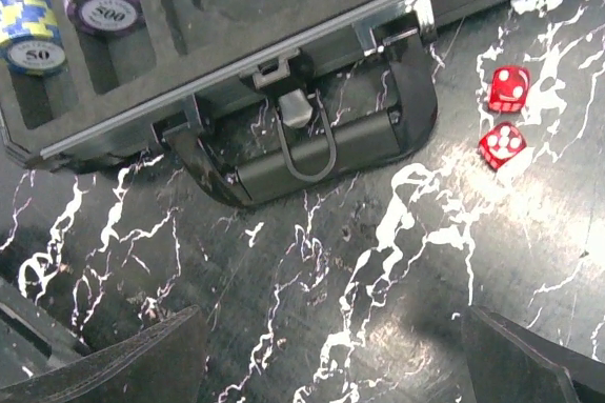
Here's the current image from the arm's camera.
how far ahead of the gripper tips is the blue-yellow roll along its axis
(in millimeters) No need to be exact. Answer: 165 mm
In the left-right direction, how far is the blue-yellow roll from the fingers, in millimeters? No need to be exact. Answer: left 163 mm
